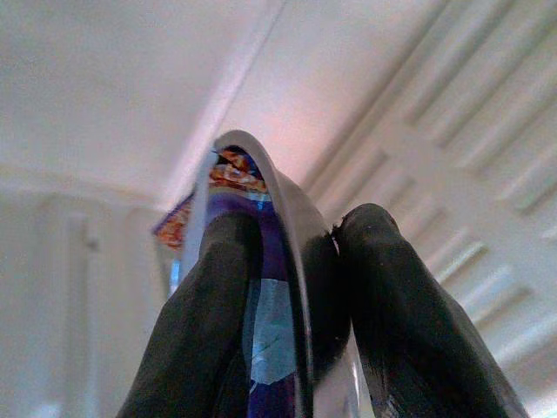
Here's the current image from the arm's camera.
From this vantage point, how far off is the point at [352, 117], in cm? 28.8 cm
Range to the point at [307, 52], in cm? 23.2 cm
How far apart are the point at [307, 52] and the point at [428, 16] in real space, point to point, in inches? 3.7 in
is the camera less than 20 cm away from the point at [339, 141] Nope
